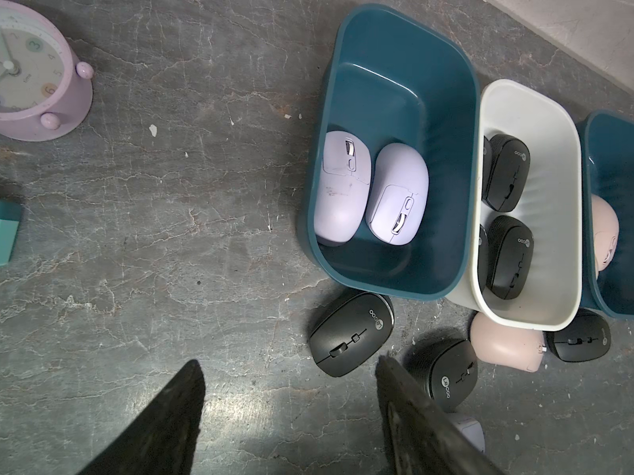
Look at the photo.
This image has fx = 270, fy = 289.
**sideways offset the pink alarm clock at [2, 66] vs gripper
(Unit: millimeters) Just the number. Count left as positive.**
210

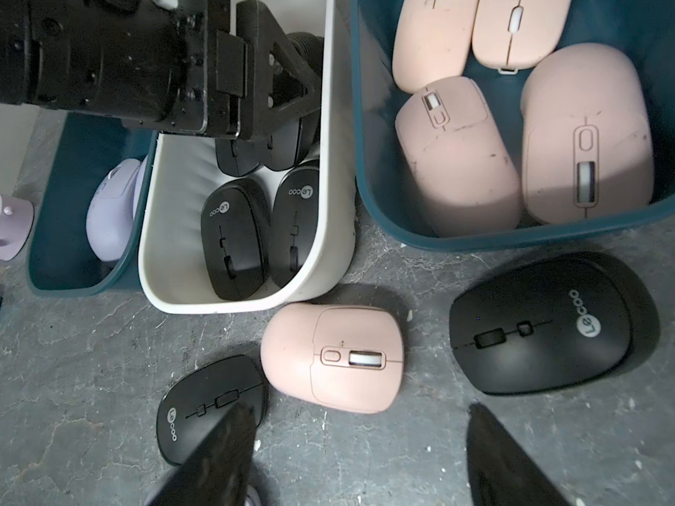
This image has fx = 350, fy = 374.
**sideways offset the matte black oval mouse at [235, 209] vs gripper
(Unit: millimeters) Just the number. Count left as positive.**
103

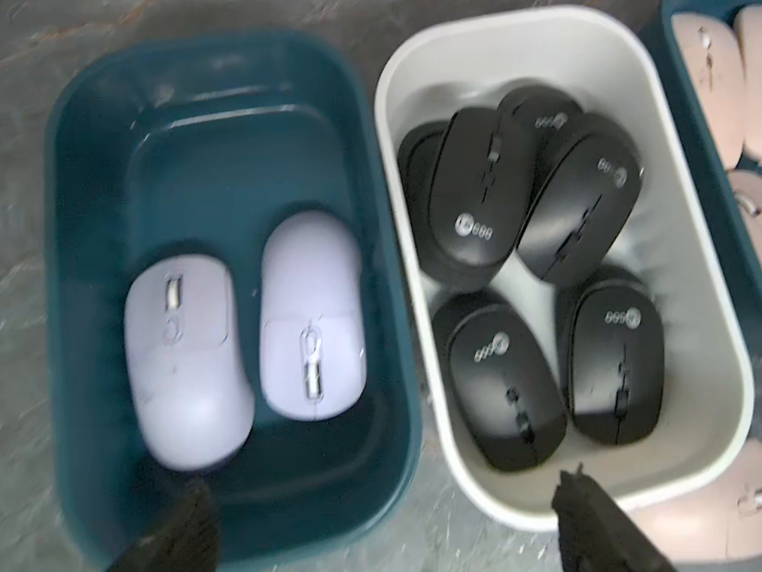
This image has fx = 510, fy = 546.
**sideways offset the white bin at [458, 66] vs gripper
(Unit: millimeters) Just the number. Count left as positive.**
-43

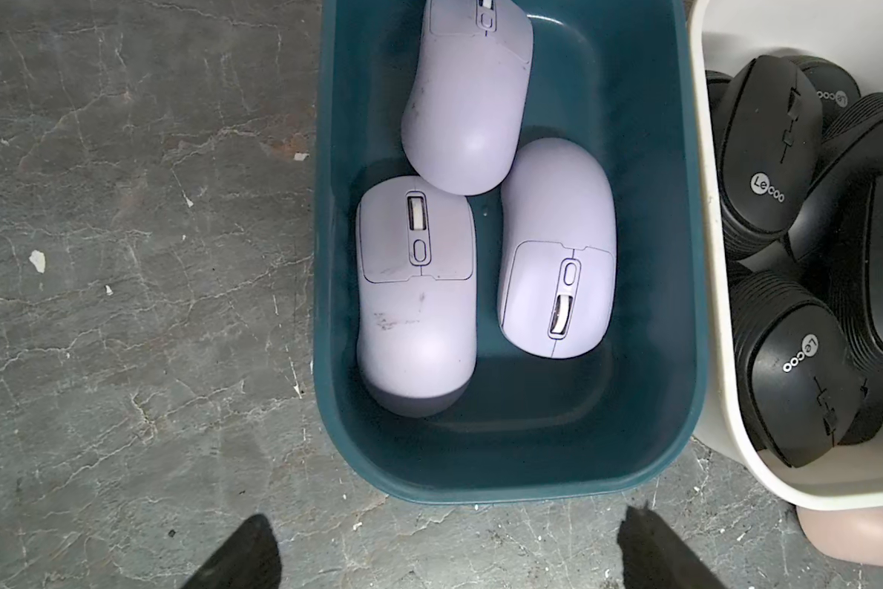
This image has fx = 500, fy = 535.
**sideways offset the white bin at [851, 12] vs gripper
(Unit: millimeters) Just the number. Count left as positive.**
-222

